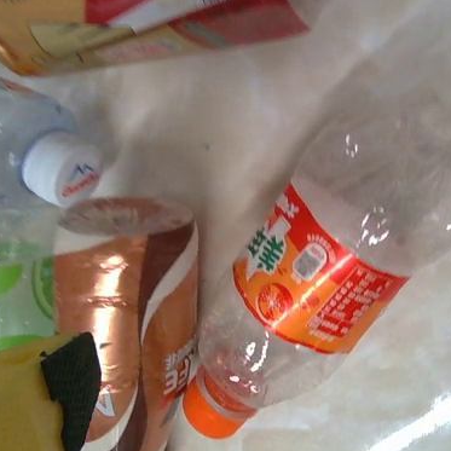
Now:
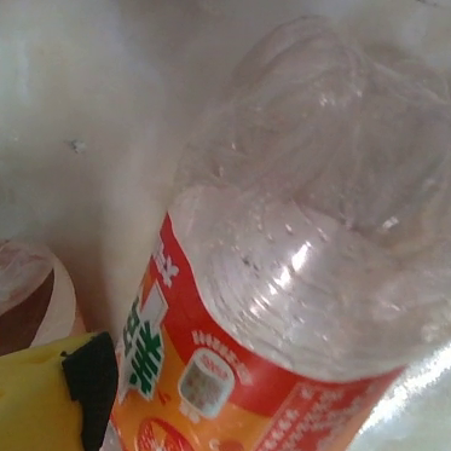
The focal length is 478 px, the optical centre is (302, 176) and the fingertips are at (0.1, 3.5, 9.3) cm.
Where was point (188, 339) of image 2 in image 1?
[303, 239]
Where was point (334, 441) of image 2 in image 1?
[361, 318]
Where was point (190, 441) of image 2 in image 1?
[292, 295]
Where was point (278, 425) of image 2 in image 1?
[340, 290]
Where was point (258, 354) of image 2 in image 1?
[341, 247]
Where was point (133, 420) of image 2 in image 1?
[257, 286]
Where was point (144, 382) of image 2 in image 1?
[268, 265]
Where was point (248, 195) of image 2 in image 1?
[342, 178]
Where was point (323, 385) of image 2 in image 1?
[369, 268]
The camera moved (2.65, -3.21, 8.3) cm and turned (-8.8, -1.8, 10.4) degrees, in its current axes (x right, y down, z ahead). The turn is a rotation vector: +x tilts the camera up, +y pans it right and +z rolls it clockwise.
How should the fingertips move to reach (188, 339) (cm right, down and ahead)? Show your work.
Match in image 1: (303, 239)
Lens distortion: small
Corrected for the turn = (303, 239) rotated by (8.8, 1.8, -10.4) degrees = (323, 163)
Disparity in y = 163 - 339 = -176 px
Pixels from centre = 163 - 176 = -13 px
Depth = (focal length * move down - pixels from centre * move ahead) / disparity = (478 * (-3.21) - (-13) * 8.3) / (-176) = (-1534.38 - (-107.9)) / (-176) = -1426.48 / (-176) = 8.1 cm
Right of the camera = (x - centre x) * depth / focal length = (188 - 302) * 8.1 / 478 = -1.9 cm
Down from the camera = (y - centre y) * depth / focal length = (339 - 176) * 8.1 / 478 = 2.8 cm
Offset = (right, down, depth) - fingertips = (-1.9, 2.8, 8.1) - (0.1, 3.5, 9.3) = (-2.0, -0.7, -1.2) cm
Would closing now pinch that exact spot? maybe
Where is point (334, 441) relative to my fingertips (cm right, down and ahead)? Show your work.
Match in image 1: (361, 318)
Lens distortion: small
Corrected for the turn = (361, 318) rotated by (8.8, 1.8, -10.4) degrees = (392, 228)
Disparity in y = 228 - 441 = -213 px
Pixels from centre = 228 - 176 = 52 px
Depth = (focal length * move down - pixels from centre * move ahead) / disparity = (478 * (-3.21) - 52 * 8.3) / (-213) = (-1534.38 - 431.6) / (-213) = -1965.98 / (-213) = 9.2 cm
Right of the camera = (x - centre x) * depth / focal length = (334 - 302) * 9.2 / 478 = 0.6 cm
Down from the camera = (y - centre y) * depth / focal length = (441 - 176) * 9.2 / 478 = 5.1 cm
Offset = (right, down, depth) - fingertips = (0.6, 5.1, 9.2) - (0.1, 3.5, 9.3) = (0.5, 1.6, -0.1) cm
Would closing now pinch that exact spot? maybe
